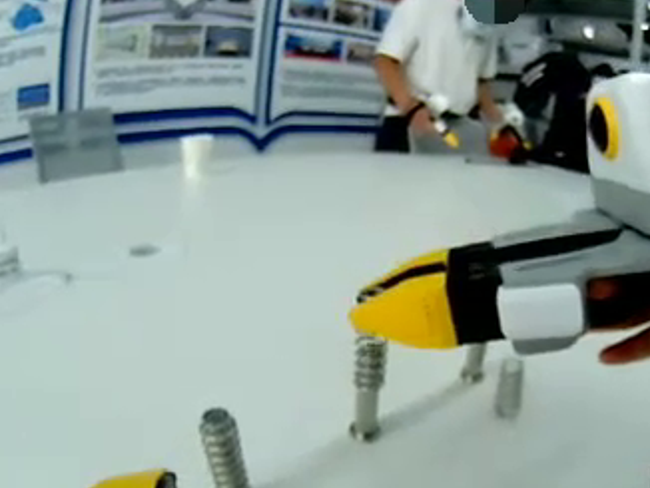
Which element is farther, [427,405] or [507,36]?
[507,36]

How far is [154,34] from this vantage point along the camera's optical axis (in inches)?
71.00

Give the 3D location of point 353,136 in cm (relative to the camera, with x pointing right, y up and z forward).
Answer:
(17.0, 69.1, 265.9)

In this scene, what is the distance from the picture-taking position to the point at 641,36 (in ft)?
4.868

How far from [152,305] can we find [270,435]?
0.185 meters

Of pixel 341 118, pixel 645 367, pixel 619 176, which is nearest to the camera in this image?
pixel 619 176

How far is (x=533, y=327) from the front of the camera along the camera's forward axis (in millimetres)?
135

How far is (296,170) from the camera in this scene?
97.9 cm

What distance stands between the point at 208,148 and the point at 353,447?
0.777 metres

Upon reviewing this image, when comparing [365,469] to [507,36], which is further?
[507,36]

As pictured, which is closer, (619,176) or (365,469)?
(619,176)

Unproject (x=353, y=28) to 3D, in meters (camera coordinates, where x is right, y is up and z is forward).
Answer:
(0.123, 1.314, 2.350)

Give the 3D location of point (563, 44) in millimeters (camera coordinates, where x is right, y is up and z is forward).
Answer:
(2066, 1898, 3122)

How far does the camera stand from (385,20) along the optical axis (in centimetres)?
243.4

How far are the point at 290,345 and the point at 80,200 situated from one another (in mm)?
603

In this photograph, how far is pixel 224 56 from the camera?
80.61 inches

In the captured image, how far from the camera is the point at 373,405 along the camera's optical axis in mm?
205

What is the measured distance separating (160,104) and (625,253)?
219.5 centimetres

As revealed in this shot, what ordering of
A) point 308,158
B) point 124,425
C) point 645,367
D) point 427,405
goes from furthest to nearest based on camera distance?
point 308,158
point 645,367
point 427,405
point 124,425

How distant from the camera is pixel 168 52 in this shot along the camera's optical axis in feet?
6.172

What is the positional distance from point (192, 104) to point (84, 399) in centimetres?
208.1

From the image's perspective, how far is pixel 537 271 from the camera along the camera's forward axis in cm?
13.9

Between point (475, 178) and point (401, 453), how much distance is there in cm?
96.2
